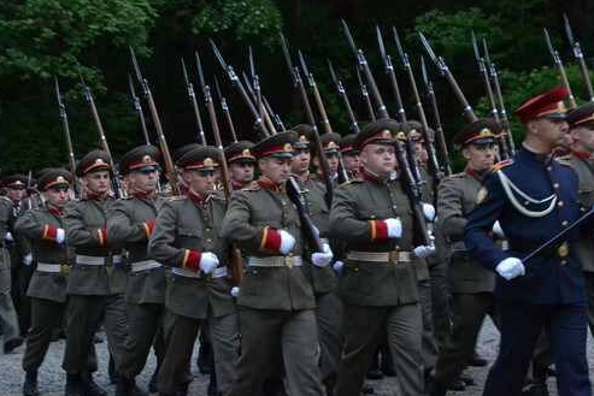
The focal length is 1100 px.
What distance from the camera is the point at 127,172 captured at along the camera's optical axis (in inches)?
330

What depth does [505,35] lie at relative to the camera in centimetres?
1927

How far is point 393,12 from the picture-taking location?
21.9 metres

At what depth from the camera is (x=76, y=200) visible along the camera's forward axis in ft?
28.5

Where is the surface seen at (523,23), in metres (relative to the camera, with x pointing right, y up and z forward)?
(4.07, 3.14, 19.79)

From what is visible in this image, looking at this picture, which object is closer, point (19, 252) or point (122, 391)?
point (122, 391)

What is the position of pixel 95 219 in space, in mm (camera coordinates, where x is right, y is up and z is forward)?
(-1562, -168, 8535)

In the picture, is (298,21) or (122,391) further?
(298,21)

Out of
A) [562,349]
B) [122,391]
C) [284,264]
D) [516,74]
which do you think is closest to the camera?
[562,349]

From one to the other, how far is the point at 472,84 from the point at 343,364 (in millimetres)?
14491

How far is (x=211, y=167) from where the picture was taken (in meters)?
7.48

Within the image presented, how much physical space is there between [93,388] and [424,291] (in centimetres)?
282

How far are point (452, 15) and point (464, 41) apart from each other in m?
1.62

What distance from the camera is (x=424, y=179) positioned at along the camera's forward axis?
8777mm

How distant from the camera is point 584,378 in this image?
530 cm

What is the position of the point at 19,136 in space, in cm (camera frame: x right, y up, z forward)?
(-443, 98, 1760)

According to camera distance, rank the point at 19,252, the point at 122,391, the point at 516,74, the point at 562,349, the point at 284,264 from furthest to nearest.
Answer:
1. the point at 516,74
2. the point at 19,252
3. the point at 122,391
4. the point at 284,264
5. the point at 562,349

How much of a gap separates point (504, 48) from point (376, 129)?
13650mm

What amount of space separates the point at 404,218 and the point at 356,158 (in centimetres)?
252

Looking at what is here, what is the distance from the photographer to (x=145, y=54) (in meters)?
17.2

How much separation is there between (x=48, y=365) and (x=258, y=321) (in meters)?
4.58

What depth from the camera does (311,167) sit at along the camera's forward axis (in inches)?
590

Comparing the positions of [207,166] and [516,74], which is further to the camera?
[516,74]
